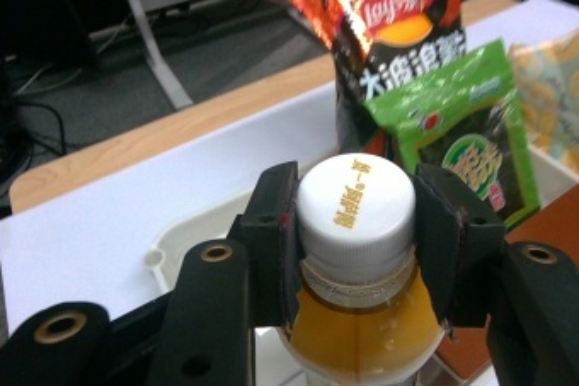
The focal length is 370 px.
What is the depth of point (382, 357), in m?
0.100
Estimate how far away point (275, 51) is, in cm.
171.6
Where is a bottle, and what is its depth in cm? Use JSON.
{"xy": [363, 339], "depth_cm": 9.9}
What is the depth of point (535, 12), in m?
0.583
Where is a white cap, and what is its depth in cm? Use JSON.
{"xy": [355, 196], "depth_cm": 9.4}
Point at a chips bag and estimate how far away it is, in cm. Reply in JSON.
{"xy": [450, 116], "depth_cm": 24.6}
